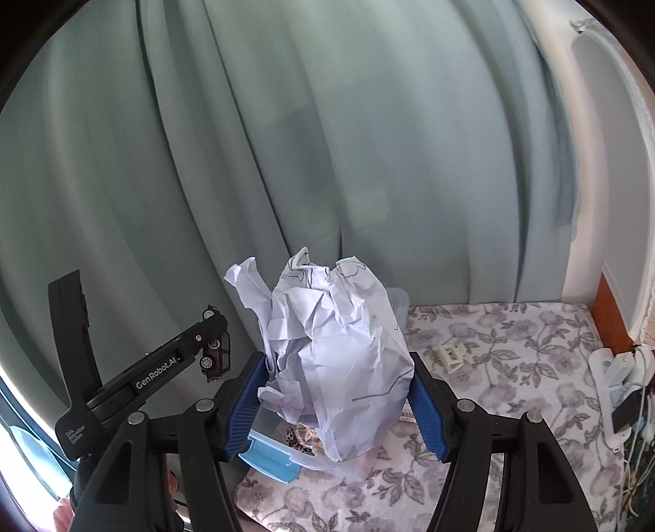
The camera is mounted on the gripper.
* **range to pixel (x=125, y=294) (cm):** 26.3
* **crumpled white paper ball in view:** Y
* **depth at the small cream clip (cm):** 42.6
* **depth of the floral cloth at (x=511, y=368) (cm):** 34.8
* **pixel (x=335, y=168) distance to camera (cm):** 40.0
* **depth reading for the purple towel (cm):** not in this picture
